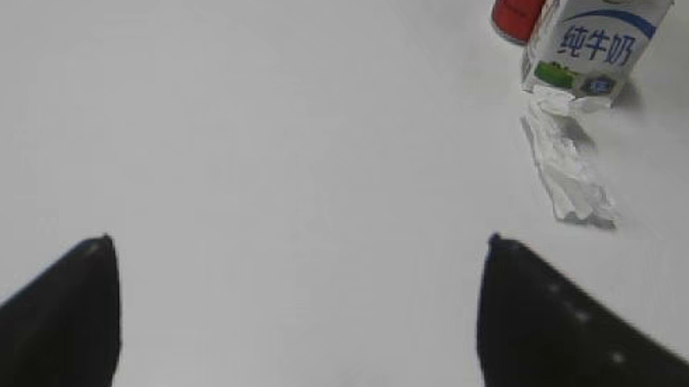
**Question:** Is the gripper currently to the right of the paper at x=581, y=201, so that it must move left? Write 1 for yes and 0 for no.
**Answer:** 0

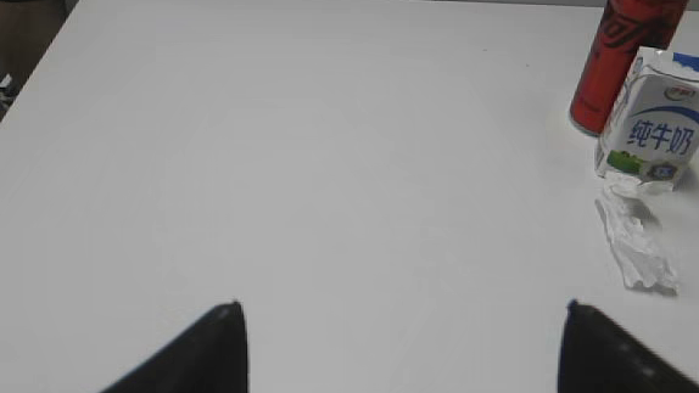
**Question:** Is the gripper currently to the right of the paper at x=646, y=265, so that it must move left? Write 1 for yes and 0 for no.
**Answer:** 0

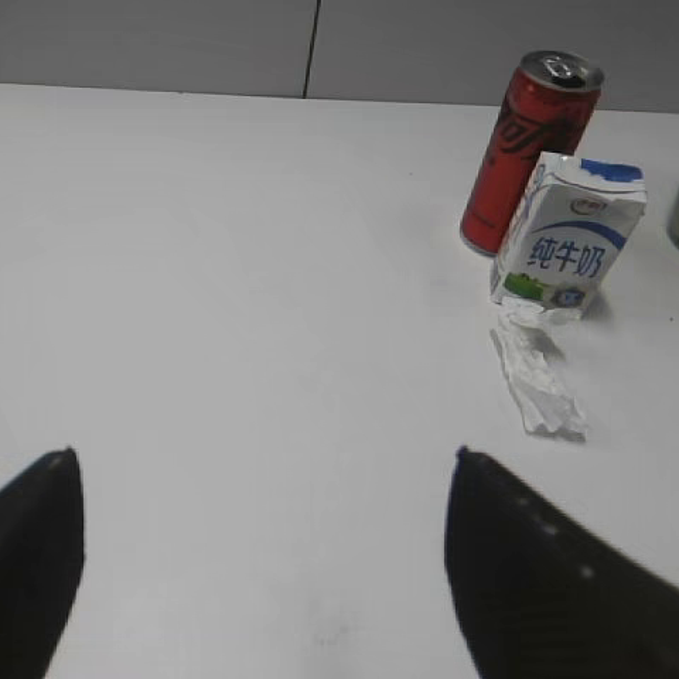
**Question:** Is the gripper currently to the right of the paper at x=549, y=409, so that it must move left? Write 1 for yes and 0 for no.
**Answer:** 0

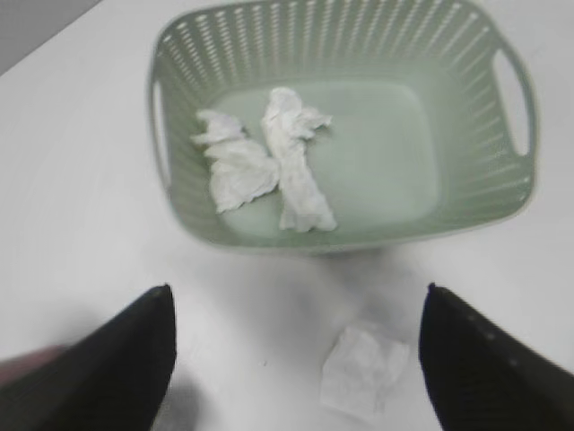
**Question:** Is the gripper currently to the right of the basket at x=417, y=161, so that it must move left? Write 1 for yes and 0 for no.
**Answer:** 0

